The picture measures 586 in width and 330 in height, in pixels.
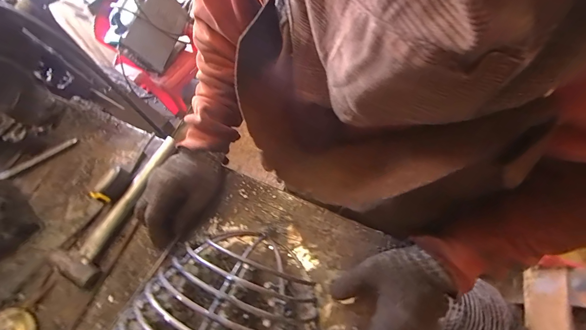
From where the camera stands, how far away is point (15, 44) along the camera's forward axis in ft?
1.554

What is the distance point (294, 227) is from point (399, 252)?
0.487 feet

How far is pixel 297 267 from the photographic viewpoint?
37.1 cm

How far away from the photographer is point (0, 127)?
1.626 feet

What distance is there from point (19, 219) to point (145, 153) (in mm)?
193

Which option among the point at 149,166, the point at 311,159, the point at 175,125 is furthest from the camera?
the point at 175,125

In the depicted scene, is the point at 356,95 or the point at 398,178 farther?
the point at 398,178

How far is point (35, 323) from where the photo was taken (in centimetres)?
34.8

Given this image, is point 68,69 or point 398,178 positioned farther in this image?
point 68,69

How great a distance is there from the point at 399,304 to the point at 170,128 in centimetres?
152.1

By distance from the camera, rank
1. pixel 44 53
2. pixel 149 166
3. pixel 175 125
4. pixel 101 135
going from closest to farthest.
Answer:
pixel 149 166 < pixel 101 135 < pixel 44 53 < pixel 175 125

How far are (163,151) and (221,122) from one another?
12.4 centimetres

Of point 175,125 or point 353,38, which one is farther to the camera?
point 175,125

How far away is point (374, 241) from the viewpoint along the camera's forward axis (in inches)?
14.84

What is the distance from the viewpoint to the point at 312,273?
368 millimetres

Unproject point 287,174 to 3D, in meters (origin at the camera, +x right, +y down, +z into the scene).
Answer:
(-0.005, 0.008, 0.222)

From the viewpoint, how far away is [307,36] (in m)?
0.180

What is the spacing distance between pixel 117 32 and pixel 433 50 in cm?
150.0

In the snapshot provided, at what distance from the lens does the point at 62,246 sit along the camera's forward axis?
0.388 meters

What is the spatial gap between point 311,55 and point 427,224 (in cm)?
27.3

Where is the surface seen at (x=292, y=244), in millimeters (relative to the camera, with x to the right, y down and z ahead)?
(0, 117, 388)

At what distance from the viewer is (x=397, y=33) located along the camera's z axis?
101mm

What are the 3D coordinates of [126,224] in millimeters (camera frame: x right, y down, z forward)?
(-258, 93, 408)
